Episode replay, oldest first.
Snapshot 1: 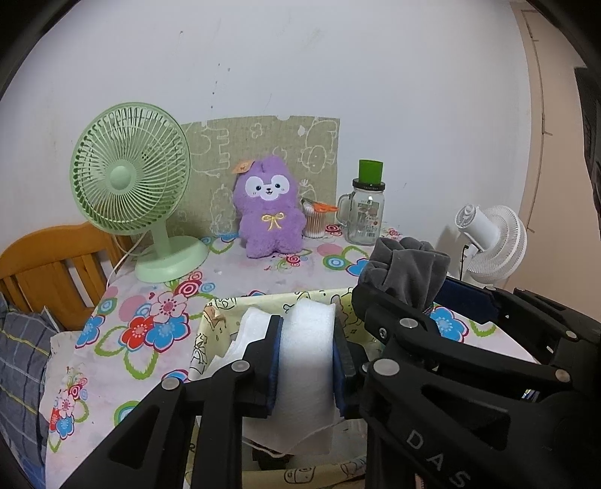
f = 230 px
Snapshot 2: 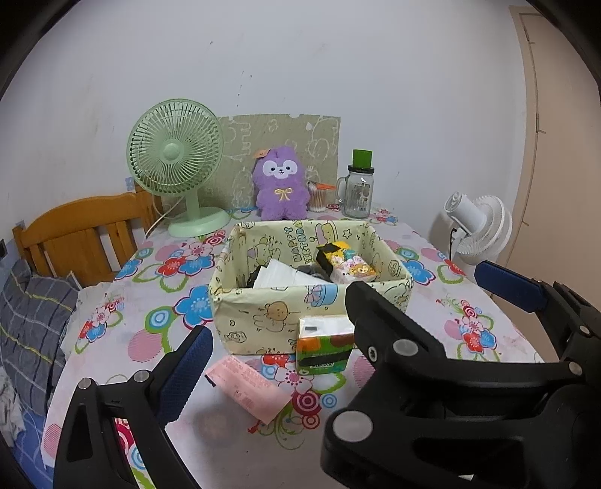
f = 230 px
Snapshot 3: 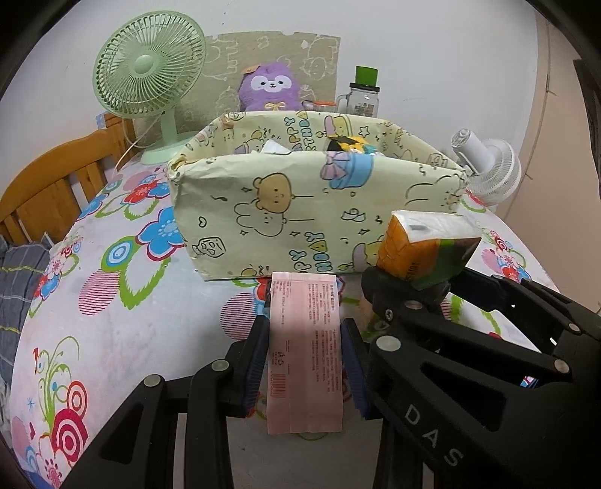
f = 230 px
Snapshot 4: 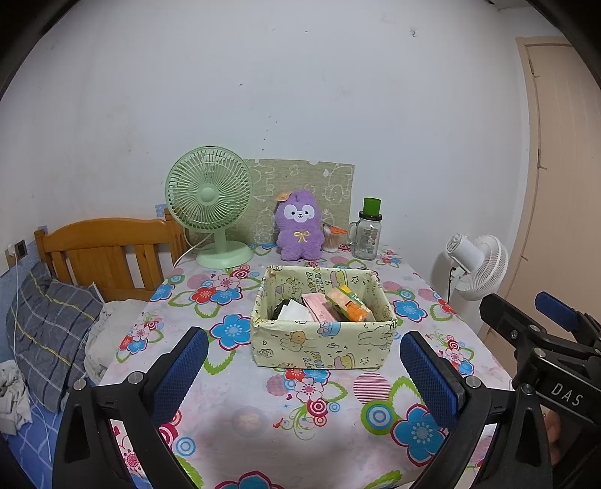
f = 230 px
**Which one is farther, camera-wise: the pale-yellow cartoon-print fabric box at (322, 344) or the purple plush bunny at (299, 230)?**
purple plush bunny

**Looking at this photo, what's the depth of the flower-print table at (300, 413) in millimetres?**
253

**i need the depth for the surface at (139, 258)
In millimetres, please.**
707

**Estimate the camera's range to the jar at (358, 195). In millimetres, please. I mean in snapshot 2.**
576

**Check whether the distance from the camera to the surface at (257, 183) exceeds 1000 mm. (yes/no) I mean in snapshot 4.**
no

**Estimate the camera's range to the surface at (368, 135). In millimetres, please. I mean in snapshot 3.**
227

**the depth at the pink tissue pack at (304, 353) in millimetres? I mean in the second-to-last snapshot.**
108

